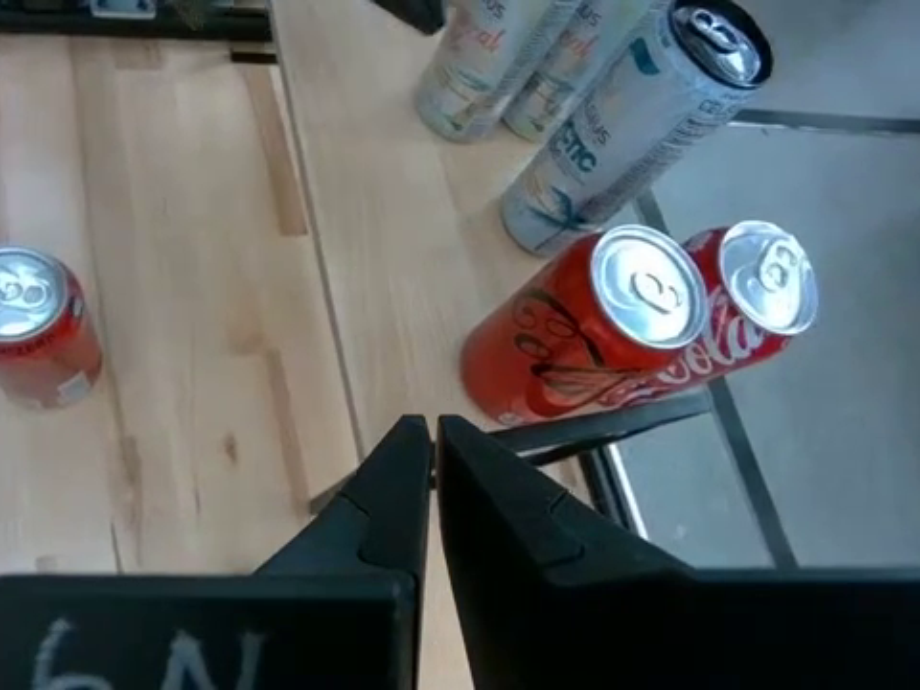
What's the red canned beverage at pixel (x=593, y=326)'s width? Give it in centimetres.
around 6 centimetres
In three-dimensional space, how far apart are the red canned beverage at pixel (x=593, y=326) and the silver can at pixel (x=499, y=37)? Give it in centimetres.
around 18 centimetres
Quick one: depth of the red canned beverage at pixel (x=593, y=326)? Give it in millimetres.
around 241 millimetres
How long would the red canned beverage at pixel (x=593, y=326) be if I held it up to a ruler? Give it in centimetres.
around 13 centimetres
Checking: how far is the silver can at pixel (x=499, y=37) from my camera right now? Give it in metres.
around 0.33 metres
